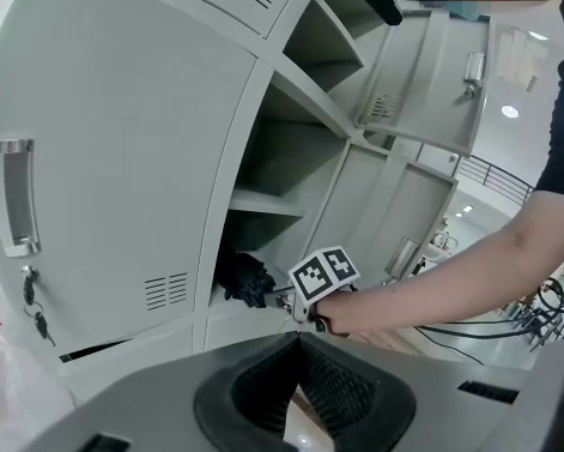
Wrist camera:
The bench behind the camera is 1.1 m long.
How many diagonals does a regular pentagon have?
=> A regular pentagon has five diagonals.
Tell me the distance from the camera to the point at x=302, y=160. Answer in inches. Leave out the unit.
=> 19.0
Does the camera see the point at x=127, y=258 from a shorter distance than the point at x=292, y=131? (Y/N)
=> Y
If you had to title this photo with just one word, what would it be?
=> Lockers
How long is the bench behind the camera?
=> The bench behind the camera is 1.1 m long.
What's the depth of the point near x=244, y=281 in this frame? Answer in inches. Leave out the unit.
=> 14.4
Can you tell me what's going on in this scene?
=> A bare arm reaches in from the right toward an open grey metal locker, with a device carrying black-and-white square markers near the hand. A crumpled-looking black item sits in the bottom compartment, and a closed locker door with keys in its lock is on the left. Other locker doors stand open, and a bright indoor space with ceiling lights is visible behind them.
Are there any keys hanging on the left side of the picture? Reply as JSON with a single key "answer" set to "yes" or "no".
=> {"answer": "yes"}
